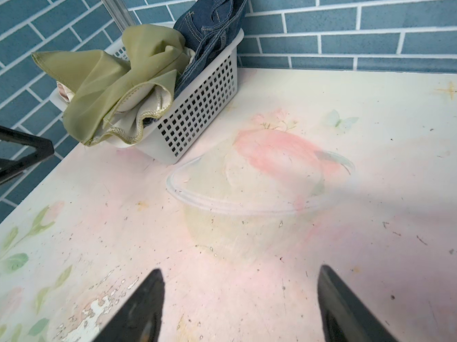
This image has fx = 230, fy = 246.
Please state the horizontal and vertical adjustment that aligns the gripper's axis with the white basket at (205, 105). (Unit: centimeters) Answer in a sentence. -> The sideways and vertical offset from the gripper's axis to the white basket at (205, 105) is 4.8cm to the left and 3.0cm down.
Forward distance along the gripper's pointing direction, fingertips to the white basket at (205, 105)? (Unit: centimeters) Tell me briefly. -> About 31.0cm along the axis.
